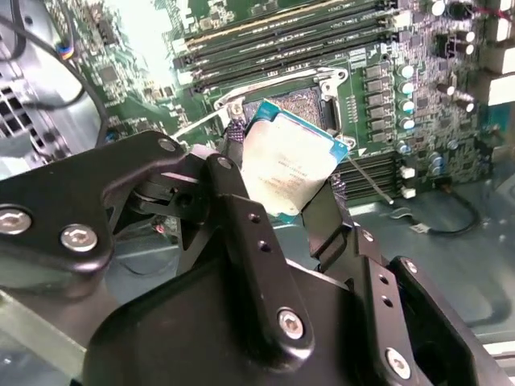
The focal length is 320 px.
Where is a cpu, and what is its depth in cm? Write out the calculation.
Position in the image: (285, 164)
Endpoints: (243, 140), (320, 186)
Span in the image = sqrt((320 - 243)^2 + (186 - 140)^2) = 90 px
True span ≈ 4.2 cm
Depth = focal length * true span / span in the image = 320 * 4.2 / 90 = 14.9 cm
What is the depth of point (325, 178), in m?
0.15
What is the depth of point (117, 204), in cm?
8.7
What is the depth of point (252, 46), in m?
0.22
